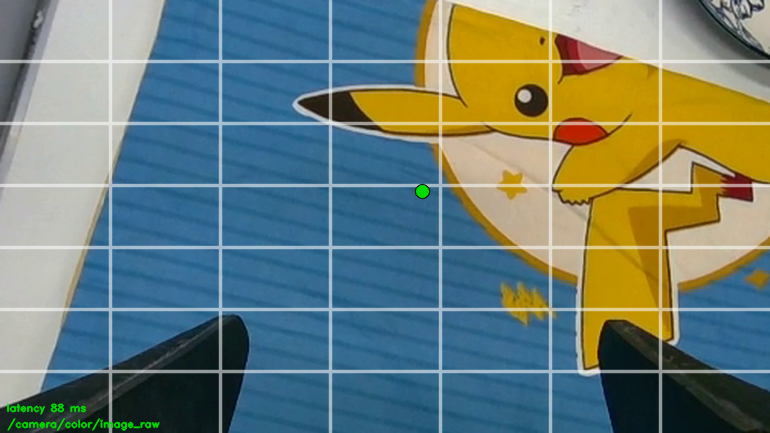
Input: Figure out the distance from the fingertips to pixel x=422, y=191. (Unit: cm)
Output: About 18.6 cm.
